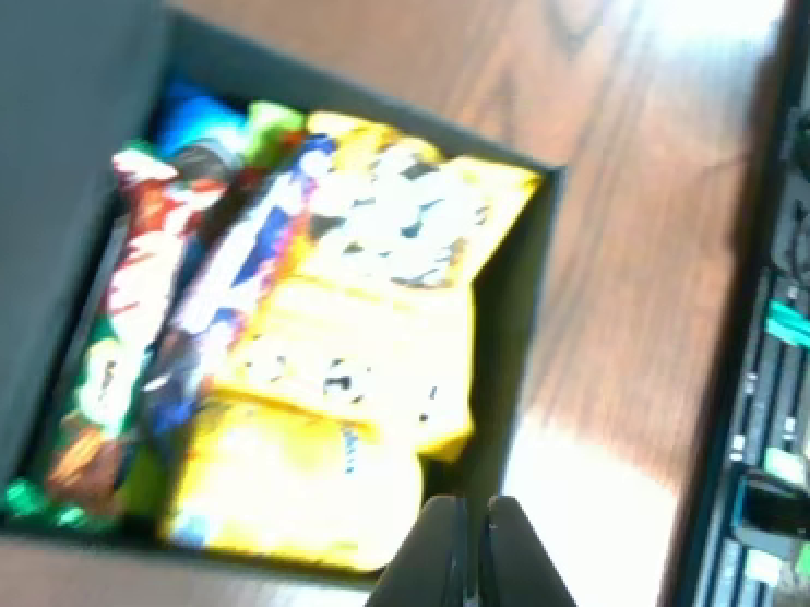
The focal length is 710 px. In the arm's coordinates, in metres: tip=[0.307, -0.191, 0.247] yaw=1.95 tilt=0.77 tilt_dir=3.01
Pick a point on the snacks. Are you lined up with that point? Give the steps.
Snacks: at (319, 359)
Going straight down, the gripper lands at: (249, 460)
Gap right in the picture ≈ 0.028 m
Gap up in the picture ≈ 0.040 m
Picture right, in the arm's axes = (cos(yaw), sin(yaw)) = (cos(1.95), sin(1.95)) = (-0.370, 0.929)
Picture up, in the arm's axes = (-sin(yaw), cos(yaw)) = (-0.929, -0.370)
Move = gap right × picture right + gap up × picture up = 0.028 × (-0.370, 0.929) + 0.040 × (-0.929, -0.370) = (-0.048, 0.011) m
New position = tip + move = (0.307, -0.191) + (-0.048, 0.011) = (0.259, -0.180) m
Distance to move = √((-0.048)² + 0.011²) = 0.049 m
Lined up (within 0.02 m)? 0.049 ≥ 0.02, so no
